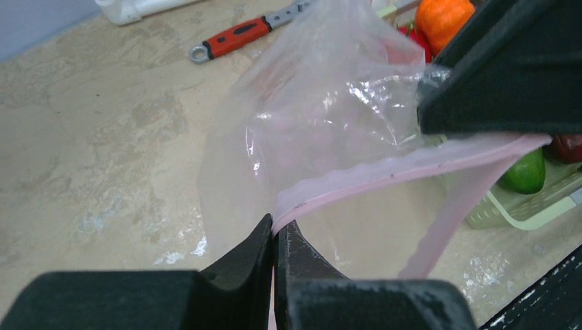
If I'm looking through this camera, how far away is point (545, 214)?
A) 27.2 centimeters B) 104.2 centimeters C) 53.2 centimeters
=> A
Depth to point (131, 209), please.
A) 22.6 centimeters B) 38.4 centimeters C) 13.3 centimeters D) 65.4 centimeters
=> B
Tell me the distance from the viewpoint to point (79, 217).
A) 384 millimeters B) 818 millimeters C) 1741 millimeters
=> A
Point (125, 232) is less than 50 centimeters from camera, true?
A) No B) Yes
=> B
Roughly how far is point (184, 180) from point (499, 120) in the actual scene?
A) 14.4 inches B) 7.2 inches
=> A
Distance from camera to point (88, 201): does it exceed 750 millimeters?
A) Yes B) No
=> B
